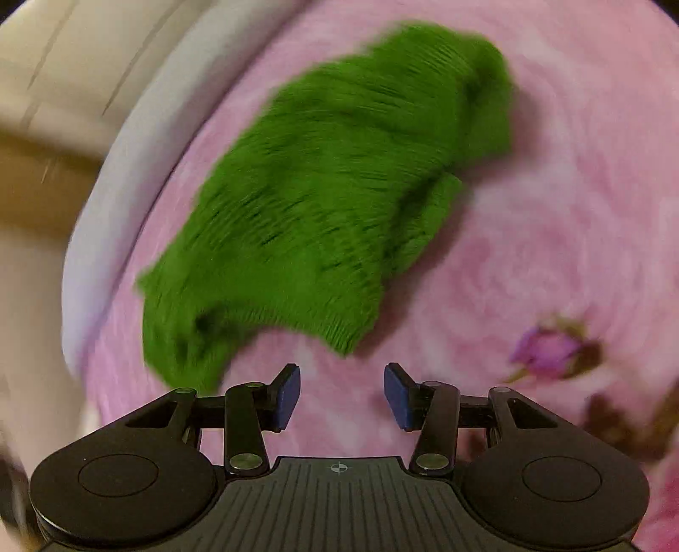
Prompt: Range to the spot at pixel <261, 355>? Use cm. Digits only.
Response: 22.6

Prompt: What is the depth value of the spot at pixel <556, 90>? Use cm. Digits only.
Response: 12.3

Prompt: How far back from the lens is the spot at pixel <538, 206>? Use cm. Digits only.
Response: 12.7

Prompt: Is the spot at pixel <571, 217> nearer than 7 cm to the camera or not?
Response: no

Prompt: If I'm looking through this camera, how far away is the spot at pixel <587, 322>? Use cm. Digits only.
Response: 10.3

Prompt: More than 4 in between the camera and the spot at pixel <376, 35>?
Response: yes

